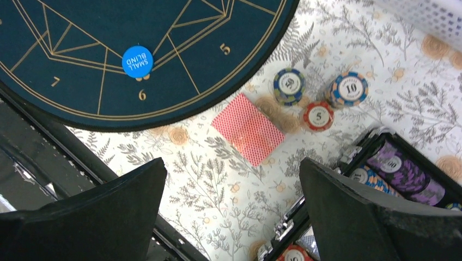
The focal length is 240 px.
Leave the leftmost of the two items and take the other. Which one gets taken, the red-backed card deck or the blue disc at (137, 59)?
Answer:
the red-backed card deck
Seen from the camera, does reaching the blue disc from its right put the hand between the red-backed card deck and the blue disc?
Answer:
yes
